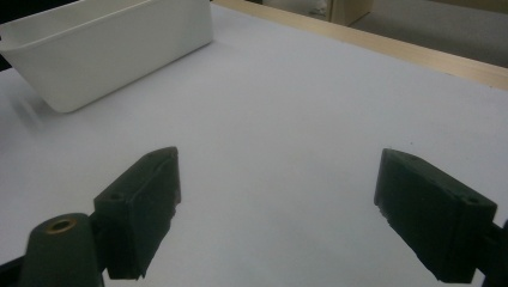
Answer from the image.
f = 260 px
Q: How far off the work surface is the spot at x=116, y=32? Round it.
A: It's 7 cm up.
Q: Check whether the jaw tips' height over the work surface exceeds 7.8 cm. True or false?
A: true
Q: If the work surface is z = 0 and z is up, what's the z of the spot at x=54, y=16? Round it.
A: It's 7 cm up.
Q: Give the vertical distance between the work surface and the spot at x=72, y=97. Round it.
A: It's 2 cm up.
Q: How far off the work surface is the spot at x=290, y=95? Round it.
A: Its height is 0 cm.
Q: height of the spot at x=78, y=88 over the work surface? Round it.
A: Its height is 3 cm.
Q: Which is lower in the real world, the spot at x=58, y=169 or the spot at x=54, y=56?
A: The spot at x=58, y=169 is lower.
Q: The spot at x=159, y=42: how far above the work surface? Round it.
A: Its height is 4 cm.
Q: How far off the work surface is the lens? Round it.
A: It's 20 cm up.
